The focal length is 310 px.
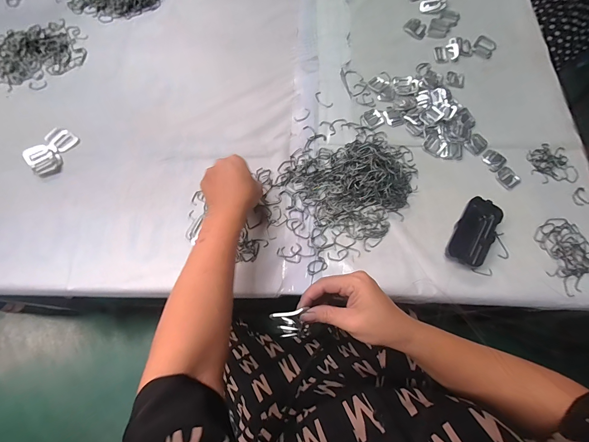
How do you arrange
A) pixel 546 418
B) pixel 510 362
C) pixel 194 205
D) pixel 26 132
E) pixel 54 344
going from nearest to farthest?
pixel 546 418 < pixel 510 362 < pixel 194 205 < pixel 26 132 < pixel 54 344

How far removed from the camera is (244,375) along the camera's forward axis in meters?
0.538

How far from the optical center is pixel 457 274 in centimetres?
46.4

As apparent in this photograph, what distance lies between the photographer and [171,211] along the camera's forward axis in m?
0.501

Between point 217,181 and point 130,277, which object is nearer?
point 217,181

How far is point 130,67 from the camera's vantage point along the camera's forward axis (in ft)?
2.000

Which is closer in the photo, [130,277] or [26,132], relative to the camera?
[130,277]

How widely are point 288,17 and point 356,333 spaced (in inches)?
25.84

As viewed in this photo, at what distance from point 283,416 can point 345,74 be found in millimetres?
596

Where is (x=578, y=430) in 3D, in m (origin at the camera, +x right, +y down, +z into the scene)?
(0.238, 0.176, 0.255)

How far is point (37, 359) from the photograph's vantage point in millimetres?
1176

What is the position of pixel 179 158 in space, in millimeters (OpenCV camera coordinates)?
(-200, -108, 532)

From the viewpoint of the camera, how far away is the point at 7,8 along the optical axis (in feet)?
2.263

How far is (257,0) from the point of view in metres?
0.699

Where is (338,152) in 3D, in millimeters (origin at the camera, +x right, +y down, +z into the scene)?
(76, -119, 537)

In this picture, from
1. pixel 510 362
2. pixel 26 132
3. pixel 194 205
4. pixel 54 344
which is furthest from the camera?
pixel 54 344

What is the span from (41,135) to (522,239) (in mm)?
852

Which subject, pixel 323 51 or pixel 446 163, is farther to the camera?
pixel 323 51

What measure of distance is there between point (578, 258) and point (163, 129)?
708 millimetres

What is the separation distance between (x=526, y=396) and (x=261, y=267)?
1.101 ft

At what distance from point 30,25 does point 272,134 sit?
24.30 inches

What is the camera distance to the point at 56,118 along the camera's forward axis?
22.76 inches

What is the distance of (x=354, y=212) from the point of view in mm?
492
